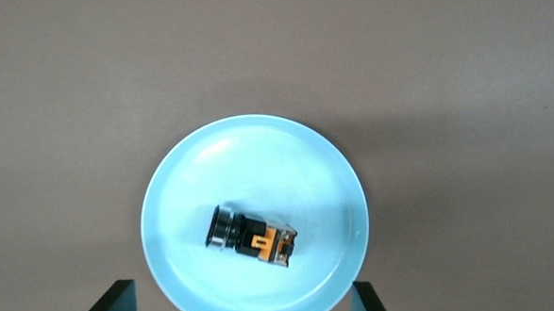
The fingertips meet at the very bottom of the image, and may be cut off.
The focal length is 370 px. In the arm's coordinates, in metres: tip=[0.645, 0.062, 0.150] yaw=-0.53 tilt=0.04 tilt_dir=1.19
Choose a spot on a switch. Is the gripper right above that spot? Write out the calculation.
Switch: pixel (255, 237)
Spot straight below the gripper: (254, 237)
Error right in the image ≈ 0.001 m
Error up in the image ≈ 0.001 m
Image right, in the arm's axes = (cos(yaw), sin(yaw)) = (cos(-0.53), sin(-0.53)) = (0.863, -0.506)
Image up, in the arm's axes = (-sin(yaw), cos(yaw)) = (0.506, 0.863)
Move = error right × image right + error up × image up = 0.001 × (0.863, -0.506) + 0.001 × (0.506, 0.863) = (0.001, 0.000) m
Target = tip + move = (0.645, 0.062) + (0.001, 0.000) = (0.646, 0.062) m
Length of the move = √(0.001² + 0.000²) = 0.001 m
Lined up (within 0.02 m)? 0.001 < 0.02, so yes
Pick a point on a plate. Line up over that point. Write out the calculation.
Plate: pixel (245, 170)
Spot straight below the gripper: (254, 237)
Error right in the image ≈ -0.007 m
Error up in the image ≈ 0.050 m
Image right, in the arm's axes = (cos(yaw), sin(yaw)) = (cos(-0.53), sin(-0.53)) = (0.863, -0.506)
Image up, in the arm's axes = (-sin(yaw), cos(yaw)) = (0.506, 0.863)
Move = error right × image right + error up × image up = -0.007 × (0.863, -0.506) + 0.050 × (0.506, 0.863) = (0.019, 0.047) m
Target = tip + move = (0.645, 0.062) + (0.019, 0.047) = (0.664, 0.109) m
Length of the move = √(0.019² + 0.047²) = 0.051 m
Lined up already (within 0.02 m)? 0.051 ≥ 0.02, so no
